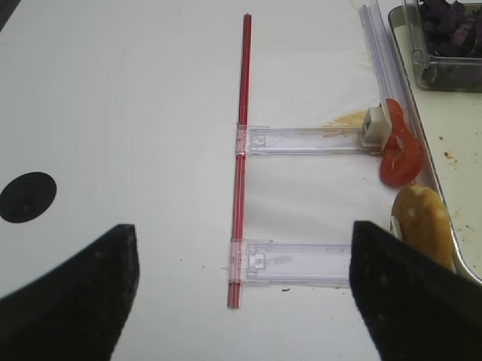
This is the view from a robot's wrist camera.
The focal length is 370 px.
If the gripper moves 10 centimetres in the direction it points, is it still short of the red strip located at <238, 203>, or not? Yes.
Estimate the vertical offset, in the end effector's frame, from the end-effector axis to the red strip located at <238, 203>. Down: 10.2 centimetres.
